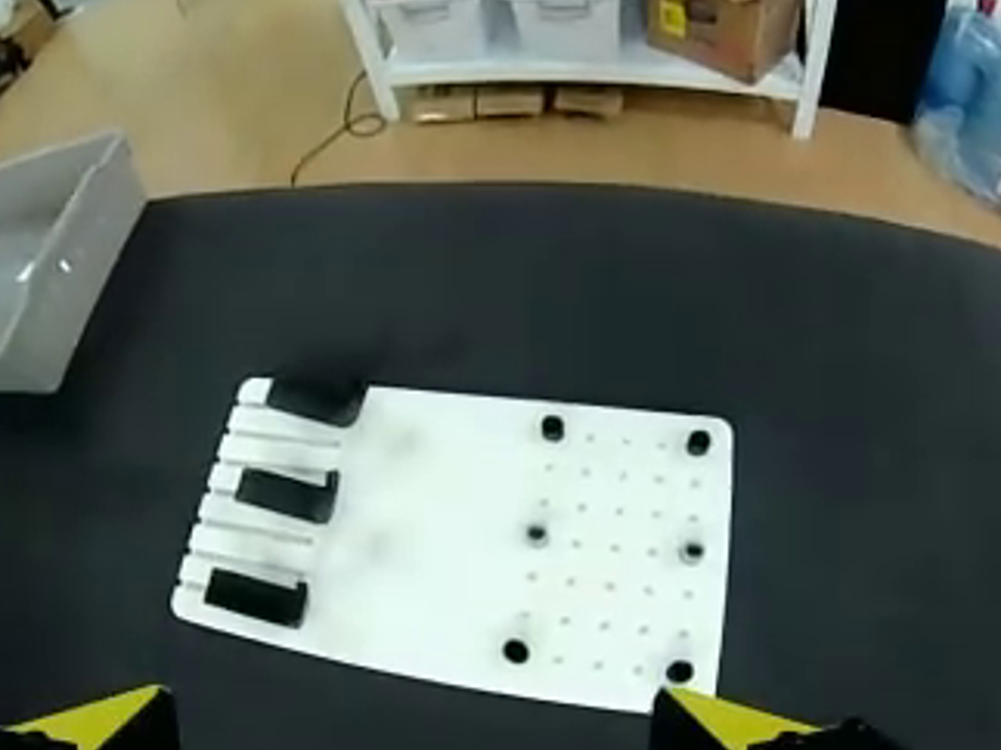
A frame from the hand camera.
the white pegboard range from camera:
33.4 cm.
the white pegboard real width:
15.8 cm.
